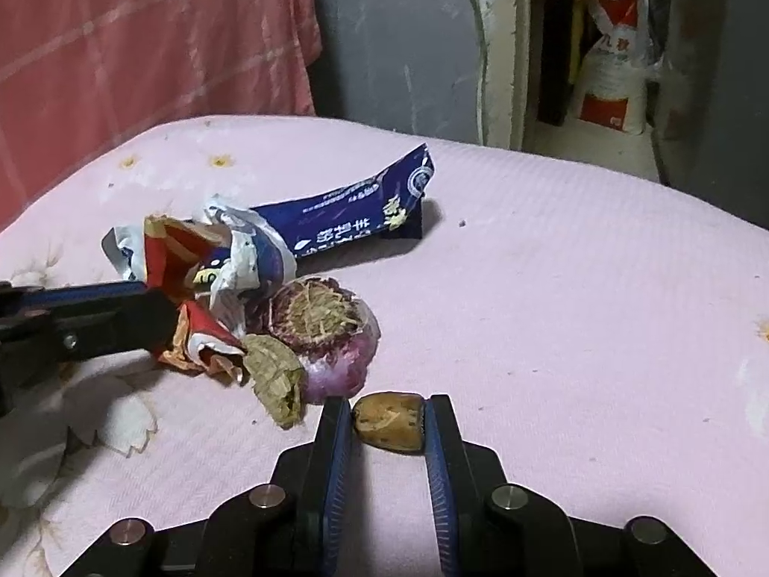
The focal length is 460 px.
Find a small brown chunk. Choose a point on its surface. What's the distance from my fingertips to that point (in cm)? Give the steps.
Where the fingertips would meet: at (384, 417), depth ≈ 12.9 cm
Small brown chunk: at (389, 422), depth ≈ 11.6 cm
Forward = object depth − fingertip depth = 11.6 − 12.9 = -1.3 cm
Right of the fingertips ≈ 0.1 cm
Down from the fingertips ≈ -0.2 cm
Straight-line distance = √(forward² + right² + down²) = √((-1.3)² + 0.1² + (-0.2)²) = 1.3 cm
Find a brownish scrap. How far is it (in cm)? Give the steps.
Location: (275, 382)
Opposite edges: (253, 334), (300, 421)
Apparent size = √((300 − 253)² + (421 − 334)²) = 99 px
Physical size ≈ 2.9 cm
Depth = focal length × physical size ÷ apparent size = 460 × 2.9 ÷ 99 = 13.5 cm
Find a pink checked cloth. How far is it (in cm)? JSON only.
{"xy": [86, 3], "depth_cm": 25.2}
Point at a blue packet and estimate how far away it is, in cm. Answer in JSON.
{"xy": [347, 224], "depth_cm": 17.5}
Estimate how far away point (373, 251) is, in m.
0.179
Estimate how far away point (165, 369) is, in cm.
14.5
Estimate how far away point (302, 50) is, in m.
0.514
